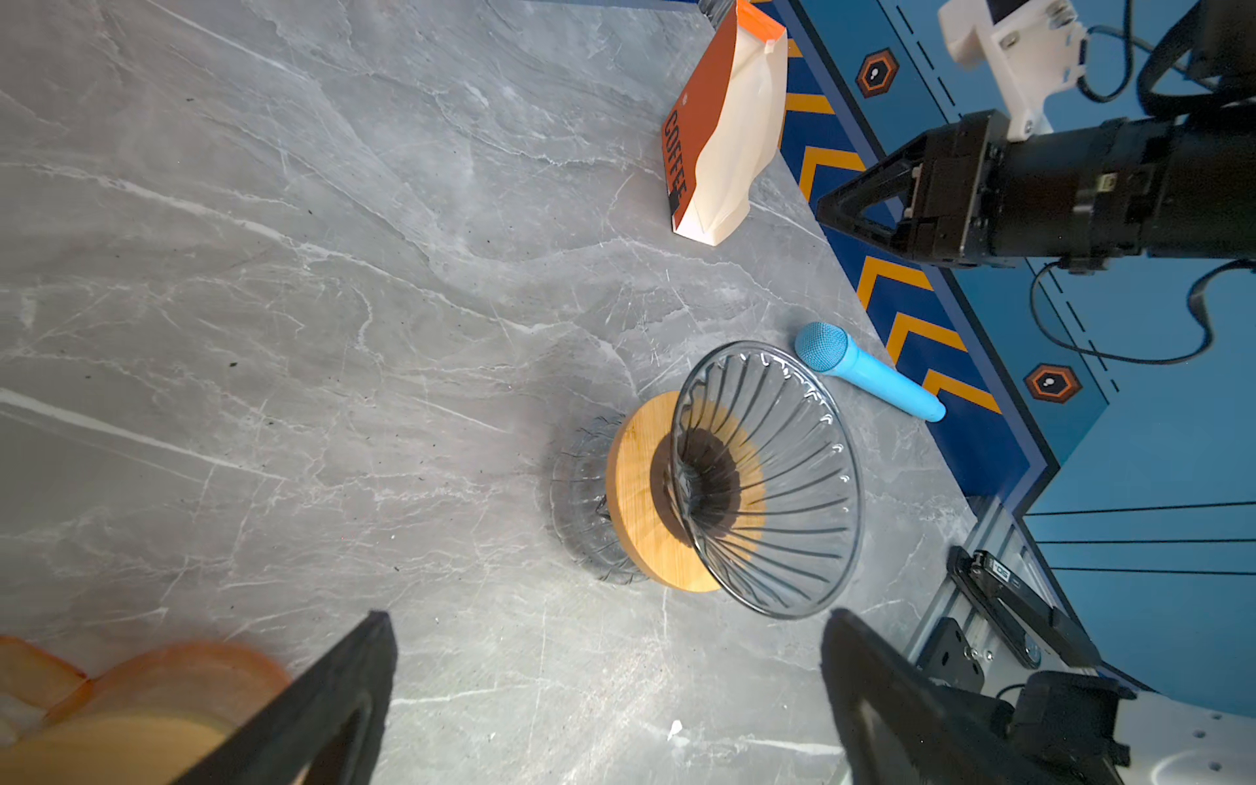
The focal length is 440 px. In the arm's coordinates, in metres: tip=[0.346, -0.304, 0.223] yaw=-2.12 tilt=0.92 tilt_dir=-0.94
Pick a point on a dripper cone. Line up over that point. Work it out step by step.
Dripper cone: at (767, 476)
Spot straight below the gripper: (453, 592)
Offset right in the image ~ 0.136 m
Offset up in the image ~ 0.054 m
Image right, in the arm's axes = (cos(yaw), sin(yaw)) = (cos(-2.12), sin(-2.12)) = (-0.522, -0.853)
Image up, in the arm's axes = (-sin(yaw), cos(yaw)) = (0.853, -0.522)
Move = offset right * image right + offset up * image up = 0.136 * (-0.522, -0.853) + 0.054 * (0.853, -0.522) = (-0.025, -0.144) m
Goal = tip + move = (0.346, -0.304) + (-0.025, -0.144) = (0.321, -0.448) m
Length of the move = sqrt((-0.025)**2 + (-0.144)**2) = 0.146 m
Lined up already (within 0.02 m)? 0.146 >= 0.02, so no
